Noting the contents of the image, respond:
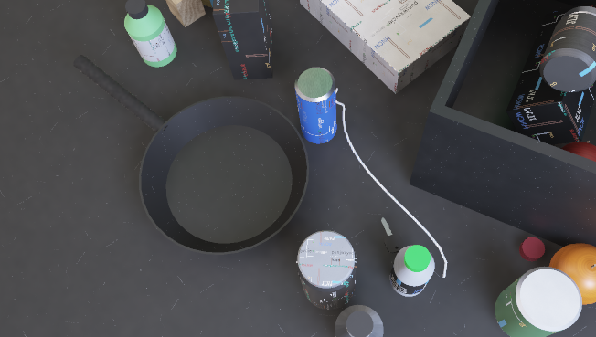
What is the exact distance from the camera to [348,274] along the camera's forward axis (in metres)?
0.659

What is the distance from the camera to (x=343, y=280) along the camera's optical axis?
2.157ft

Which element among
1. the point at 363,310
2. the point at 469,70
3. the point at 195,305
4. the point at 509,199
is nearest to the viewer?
the point at 363,310

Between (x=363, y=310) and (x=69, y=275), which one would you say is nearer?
(x=363, y=310)

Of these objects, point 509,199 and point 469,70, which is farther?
point 469,70

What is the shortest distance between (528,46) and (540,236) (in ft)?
1.010

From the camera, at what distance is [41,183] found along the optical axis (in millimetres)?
896

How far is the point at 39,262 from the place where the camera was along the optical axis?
847 millimetres

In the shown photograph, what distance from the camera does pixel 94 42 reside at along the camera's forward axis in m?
0.989

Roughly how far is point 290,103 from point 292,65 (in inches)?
2.71

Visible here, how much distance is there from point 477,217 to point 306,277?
297 mm

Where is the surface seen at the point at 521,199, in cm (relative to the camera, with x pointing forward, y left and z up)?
(73.4, -27.8, -3.9)

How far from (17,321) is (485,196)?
0.655 m

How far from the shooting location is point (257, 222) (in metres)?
0.842

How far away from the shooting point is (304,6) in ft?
3.219

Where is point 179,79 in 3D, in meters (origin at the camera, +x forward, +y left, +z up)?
(0.948, 0.188, 0.140)

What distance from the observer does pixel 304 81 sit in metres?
0.775
